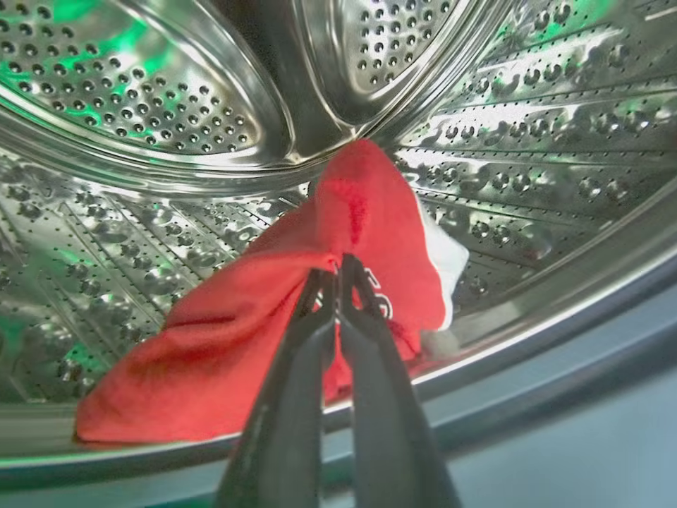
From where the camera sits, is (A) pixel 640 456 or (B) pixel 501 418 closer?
(A) pixel 640 456

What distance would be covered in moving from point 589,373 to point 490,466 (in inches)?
2.09

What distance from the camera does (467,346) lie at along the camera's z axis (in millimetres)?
169

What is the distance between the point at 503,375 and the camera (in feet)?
0.501

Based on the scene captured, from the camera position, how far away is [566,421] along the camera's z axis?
0.132m

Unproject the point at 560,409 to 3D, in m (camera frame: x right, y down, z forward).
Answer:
(0.087, 0.061, 0.135)

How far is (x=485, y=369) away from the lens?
0.158 m

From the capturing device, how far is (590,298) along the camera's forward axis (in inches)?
5.73

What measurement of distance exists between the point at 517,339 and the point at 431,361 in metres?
0.040

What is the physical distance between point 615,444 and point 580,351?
0.035 m

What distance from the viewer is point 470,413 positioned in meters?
0.150

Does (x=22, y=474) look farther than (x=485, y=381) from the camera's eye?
No

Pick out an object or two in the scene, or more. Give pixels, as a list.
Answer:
- washing machine (108, 106)

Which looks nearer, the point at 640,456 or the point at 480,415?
the point at 640,456

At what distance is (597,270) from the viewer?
0.504ft

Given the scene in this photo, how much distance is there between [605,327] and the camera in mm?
137

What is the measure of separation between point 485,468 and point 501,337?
55 mm

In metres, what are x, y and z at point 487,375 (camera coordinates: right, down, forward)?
(0.067, 0.054, 0.156)
